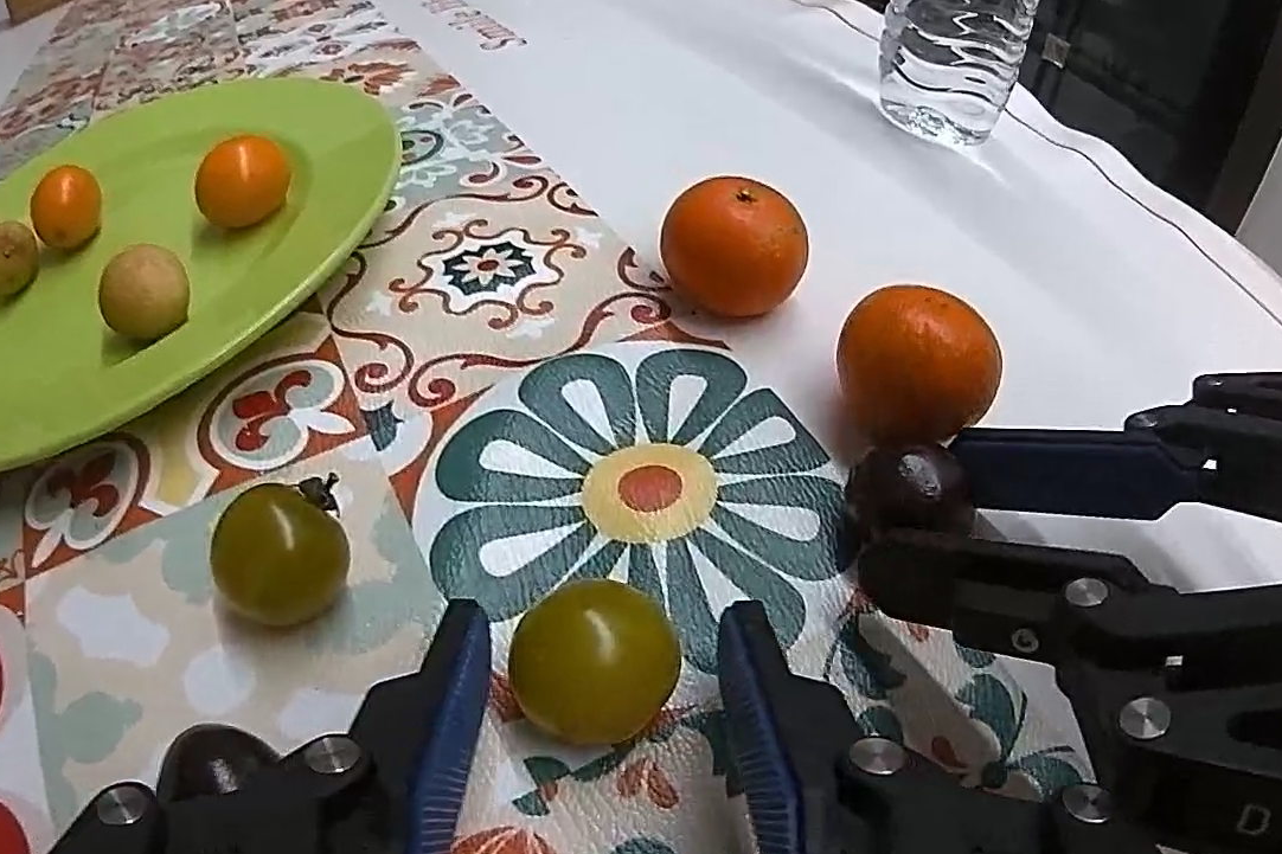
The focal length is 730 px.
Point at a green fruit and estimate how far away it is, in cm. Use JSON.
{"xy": [595, 663], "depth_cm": 10.9}
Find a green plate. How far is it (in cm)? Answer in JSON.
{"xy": [2, 406], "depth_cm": 15.4}
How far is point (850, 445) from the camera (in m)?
0.17
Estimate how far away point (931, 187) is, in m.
0.25
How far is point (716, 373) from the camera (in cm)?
18.0
